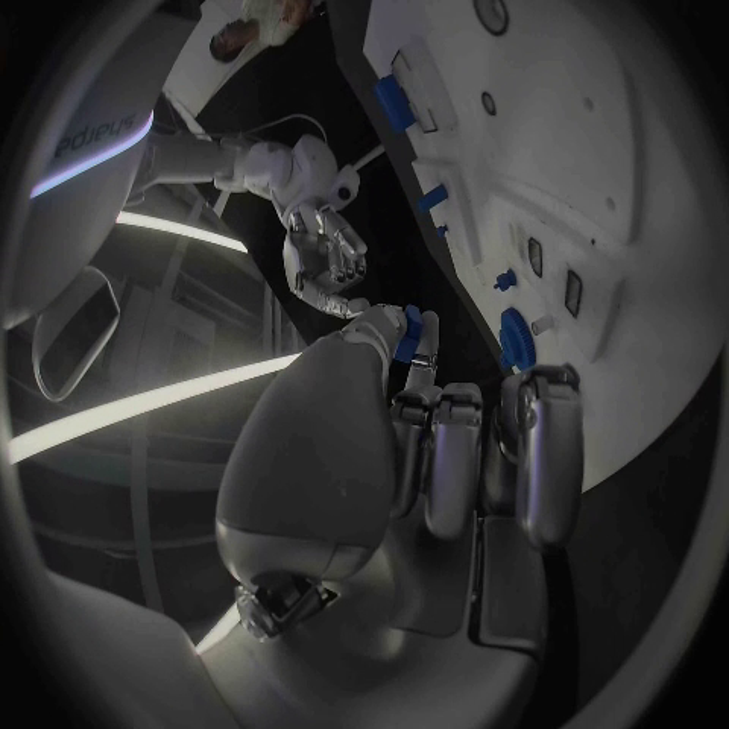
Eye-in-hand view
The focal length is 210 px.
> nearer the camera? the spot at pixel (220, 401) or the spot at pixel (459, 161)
spot at pixel (459, 161)
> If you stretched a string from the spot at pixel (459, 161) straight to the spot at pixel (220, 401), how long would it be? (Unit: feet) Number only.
9.4
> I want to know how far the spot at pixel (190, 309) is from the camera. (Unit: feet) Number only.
7.1
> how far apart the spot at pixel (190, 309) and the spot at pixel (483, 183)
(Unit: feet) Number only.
10.8
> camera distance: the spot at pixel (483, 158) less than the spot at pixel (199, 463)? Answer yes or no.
yes
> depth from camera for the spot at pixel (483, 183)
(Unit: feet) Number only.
0.4
